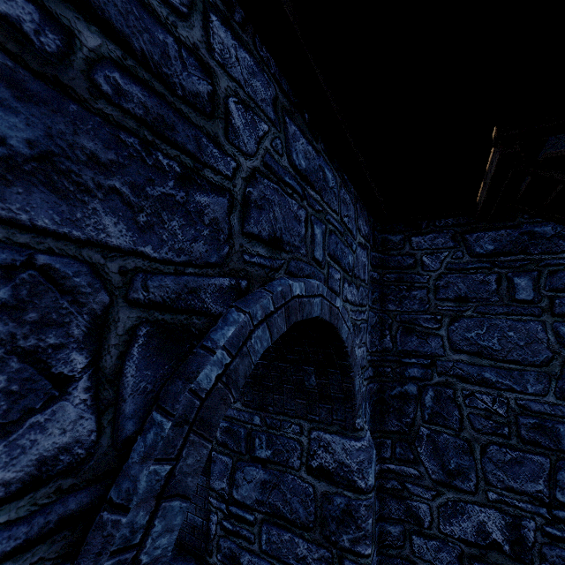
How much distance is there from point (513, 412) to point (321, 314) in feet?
11.8

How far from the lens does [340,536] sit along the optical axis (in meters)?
3.31

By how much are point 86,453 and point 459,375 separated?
15.8 feet

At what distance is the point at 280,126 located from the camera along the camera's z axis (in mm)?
2014

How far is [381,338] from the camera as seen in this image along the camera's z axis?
188 inches

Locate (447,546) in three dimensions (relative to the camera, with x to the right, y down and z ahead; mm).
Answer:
(2386, 3831, 4094)

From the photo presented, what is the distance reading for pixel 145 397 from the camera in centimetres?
107

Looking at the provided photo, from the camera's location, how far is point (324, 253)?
275cm

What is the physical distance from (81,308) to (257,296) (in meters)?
0.90

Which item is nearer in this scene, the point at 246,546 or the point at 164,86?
the point at 164,86

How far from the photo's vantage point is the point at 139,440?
1014 mm

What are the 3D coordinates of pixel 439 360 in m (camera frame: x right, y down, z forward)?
(2.46, 1.23, 4.44)

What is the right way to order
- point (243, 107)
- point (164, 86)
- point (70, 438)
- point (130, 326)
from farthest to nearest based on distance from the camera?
point (243, 107) > point (164, 86) > point (130, 326) > point (70, 438)

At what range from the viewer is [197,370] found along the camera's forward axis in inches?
46.9

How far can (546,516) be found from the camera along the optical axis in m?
3.65

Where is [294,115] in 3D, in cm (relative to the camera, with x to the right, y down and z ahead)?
(9, -131, 222)

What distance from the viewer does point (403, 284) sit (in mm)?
4844

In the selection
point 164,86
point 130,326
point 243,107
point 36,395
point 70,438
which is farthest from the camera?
point 243,107

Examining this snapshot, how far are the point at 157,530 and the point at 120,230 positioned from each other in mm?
1060

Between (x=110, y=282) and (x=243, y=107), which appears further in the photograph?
(x=243, y=107)

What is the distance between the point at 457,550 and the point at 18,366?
5828mm

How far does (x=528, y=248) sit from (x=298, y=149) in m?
3.92

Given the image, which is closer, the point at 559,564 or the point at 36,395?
the point at 36,395
